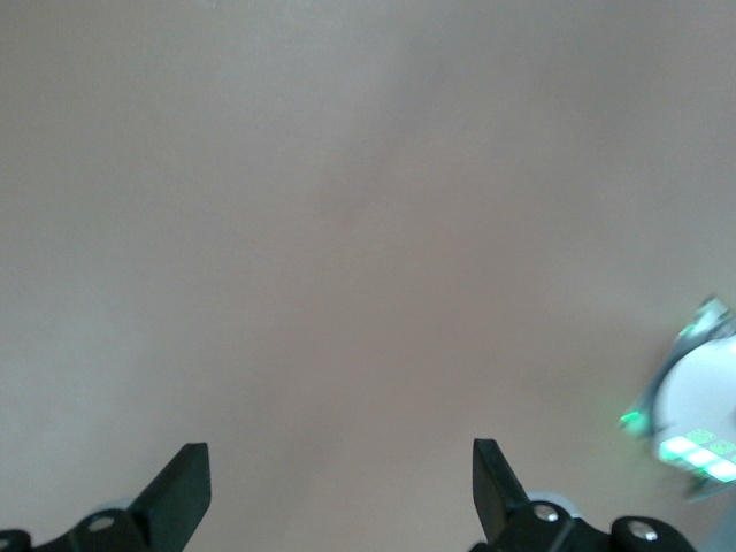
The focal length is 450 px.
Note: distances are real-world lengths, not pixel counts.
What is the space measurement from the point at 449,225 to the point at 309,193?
0.458 feet

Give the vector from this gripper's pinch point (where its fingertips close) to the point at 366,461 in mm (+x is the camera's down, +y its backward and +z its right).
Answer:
(125, -296, 5)

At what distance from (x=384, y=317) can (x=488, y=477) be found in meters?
0.311

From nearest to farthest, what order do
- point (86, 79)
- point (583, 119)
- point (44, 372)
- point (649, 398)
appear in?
point (86, 79)
point (44, 372)
point (583, 119)
point (649, 398)

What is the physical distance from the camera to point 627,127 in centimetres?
47.4

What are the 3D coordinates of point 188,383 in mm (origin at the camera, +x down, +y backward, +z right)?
(92, -398, -164)

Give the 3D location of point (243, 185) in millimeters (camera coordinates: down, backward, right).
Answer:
(-82, -381, -110)

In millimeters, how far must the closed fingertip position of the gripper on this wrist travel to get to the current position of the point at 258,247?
263

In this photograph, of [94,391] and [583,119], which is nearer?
[94,391]

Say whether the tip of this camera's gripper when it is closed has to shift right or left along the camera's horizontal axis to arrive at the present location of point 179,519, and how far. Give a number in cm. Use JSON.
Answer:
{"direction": "left", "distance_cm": 4.5}

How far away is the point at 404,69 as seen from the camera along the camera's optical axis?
1.312ft

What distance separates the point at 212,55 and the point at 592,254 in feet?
1.397

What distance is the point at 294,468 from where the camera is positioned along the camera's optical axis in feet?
1.444

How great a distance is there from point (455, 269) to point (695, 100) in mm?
337

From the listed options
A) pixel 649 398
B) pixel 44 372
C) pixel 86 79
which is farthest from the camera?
pixel 649 398

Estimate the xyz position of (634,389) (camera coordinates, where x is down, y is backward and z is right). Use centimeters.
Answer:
(13.3, -54.5, 32.4)

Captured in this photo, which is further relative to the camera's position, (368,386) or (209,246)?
(368,386)

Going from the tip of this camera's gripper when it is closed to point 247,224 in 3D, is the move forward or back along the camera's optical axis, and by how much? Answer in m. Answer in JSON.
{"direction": "forward", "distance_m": 0.223}

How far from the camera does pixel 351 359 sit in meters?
0.436

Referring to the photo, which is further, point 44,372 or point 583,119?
point 583,119

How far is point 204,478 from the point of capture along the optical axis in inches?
5.78

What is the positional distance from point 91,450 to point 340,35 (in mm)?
420

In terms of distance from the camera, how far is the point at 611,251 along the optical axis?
19.59 inches

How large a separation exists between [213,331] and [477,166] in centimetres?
29.4

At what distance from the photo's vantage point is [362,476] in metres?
0.462

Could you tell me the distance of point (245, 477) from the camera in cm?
42.8

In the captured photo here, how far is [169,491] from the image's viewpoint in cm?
12.1
